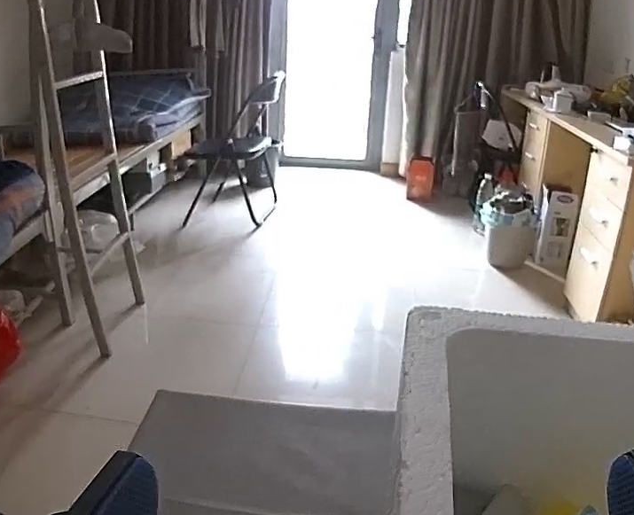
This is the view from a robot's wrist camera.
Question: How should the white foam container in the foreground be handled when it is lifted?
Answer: Gently, supporting it from beneath

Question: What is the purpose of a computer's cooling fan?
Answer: A cooling fan moves air through the computer to carry heat away from its components.

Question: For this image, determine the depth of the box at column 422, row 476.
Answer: 0.16 metres.

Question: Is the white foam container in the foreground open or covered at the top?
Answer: Open at the top

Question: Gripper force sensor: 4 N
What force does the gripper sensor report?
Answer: The gripper sensor reports a force of 4 N.

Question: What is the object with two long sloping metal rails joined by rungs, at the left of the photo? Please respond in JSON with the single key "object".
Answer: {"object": "ladder"}

